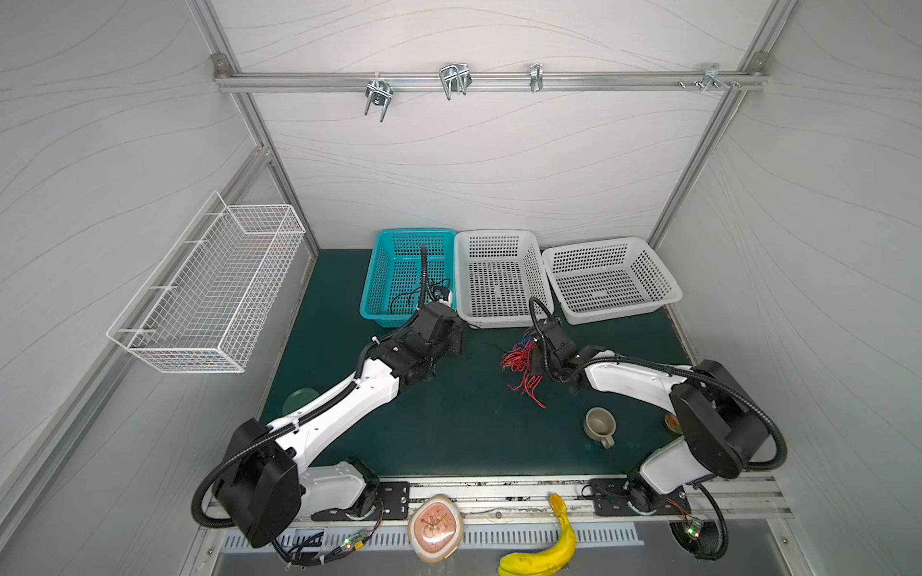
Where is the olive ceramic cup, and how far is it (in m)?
(600, 424), 0.856 m
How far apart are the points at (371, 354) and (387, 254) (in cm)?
66.4
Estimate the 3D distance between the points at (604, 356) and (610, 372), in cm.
4.8
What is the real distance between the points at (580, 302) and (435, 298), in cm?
49.9
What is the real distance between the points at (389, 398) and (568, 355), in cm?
37.3
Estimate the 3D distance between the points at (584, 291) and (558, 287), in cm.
8.2
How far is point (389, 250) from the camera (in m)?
1.18
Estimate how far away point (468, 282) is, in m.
1.14
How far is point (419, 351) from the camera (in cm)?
61.9
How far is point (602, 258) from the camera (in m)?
1.07
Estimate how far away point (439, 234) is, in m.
1.17
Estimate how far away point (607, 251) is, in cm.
105.9
